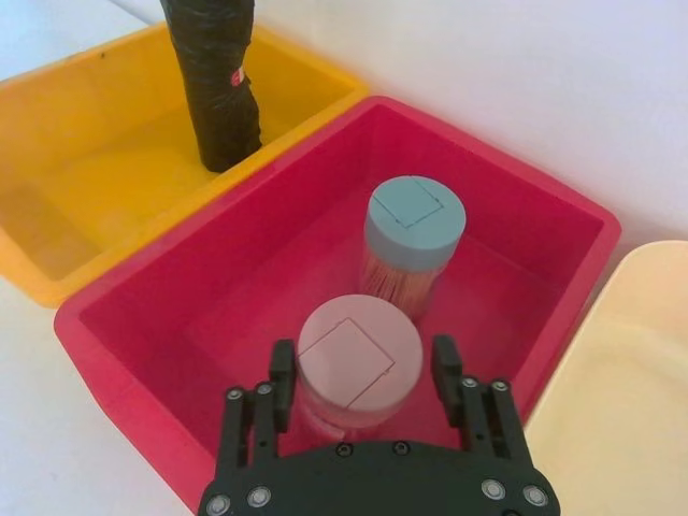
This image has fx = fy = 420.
depth of the pink-lidded jar at (357, 358)
1) 12.6 inches 2) 6.3 inches
2
how far the bag at (221, 86) from the pink-lidded jar at (357, 358)
1) 8.0 inches 2) 4.0 inches
1
the depth at the bag at (221, 86)?
1) 39.6 inches 2) 10.6 inches 3) 20.5 inches
2
What's the camera depth reading for the spot at (51, 112)?
1) 41.5 inches 2) 27.1 inches 3) 17.8 inches 4) 11.6 inches
4
Pick the farther one: the spot at (247, 261) or the spot at (126, 177).
1) the spot at (126, 177) 2) the spot at (247, 261)
1
The spot at (614, 175) nearer to the lens than the spot at (348, 427)?
1) No 2) Yes
1
How far away from the viewer does the spot at (258, 251) sit?
1) 10.4 inches 2) 19.8 inches
1
